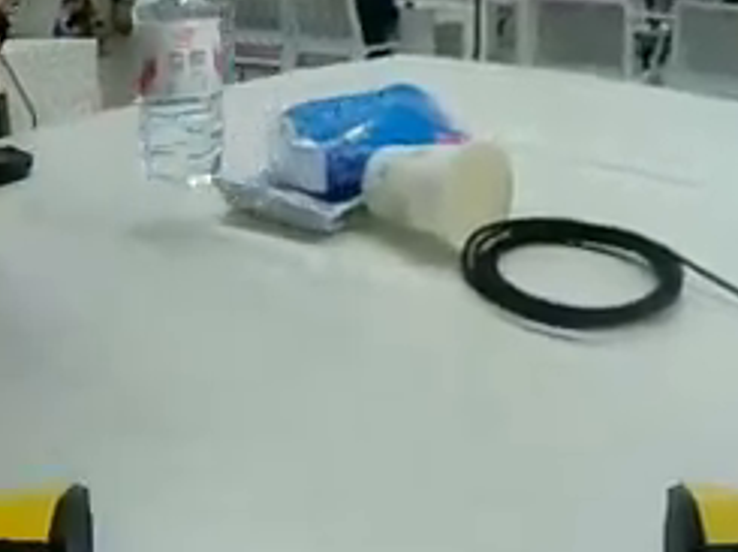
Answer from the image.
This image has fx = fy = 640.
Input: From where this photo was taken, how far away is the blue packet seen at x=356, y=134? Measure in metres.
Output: ~0.472 metres
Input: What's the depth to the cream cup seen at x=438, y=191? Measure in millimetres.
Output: ~386 millimetres
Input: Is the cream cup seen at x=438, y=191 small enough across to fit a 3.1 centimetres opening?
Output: nope
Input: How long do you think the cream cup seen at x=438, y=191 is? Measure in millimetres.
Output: ~96 millimetres
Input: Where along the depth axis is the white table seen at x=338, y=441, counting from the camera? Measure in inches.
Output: ~9.6 inches
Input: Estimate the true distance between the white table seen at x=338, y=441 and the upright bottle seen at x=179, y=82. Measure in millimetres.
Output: ~256 millimetres
